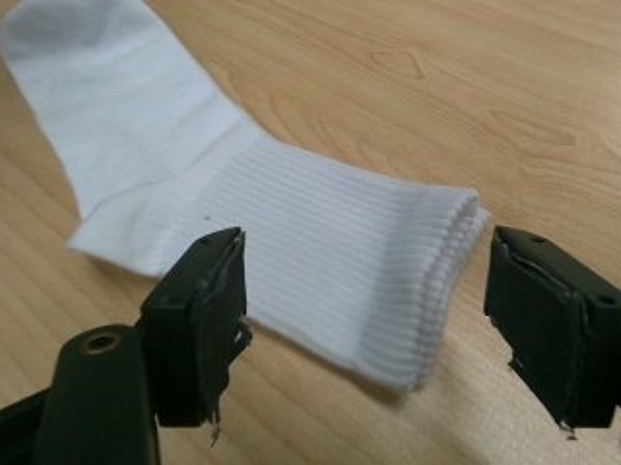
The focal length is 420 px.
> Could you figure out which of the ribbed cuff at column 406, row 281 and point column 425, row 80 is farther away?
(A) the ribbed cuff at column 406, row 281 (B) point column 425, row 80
(B)
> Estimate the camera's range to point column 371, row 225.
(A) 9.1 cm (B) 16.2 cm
(B)
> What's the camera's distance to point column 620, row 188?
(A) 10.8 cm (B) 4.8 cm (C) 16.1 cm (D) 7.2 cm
(C)
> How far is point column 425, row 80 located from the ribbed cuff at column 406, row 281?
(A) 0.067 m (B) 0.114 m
(B)
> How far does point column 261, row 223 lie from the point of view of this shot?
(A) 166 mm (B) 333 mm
(A)
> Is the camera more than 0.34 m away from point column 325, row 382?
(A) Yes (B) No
(B)
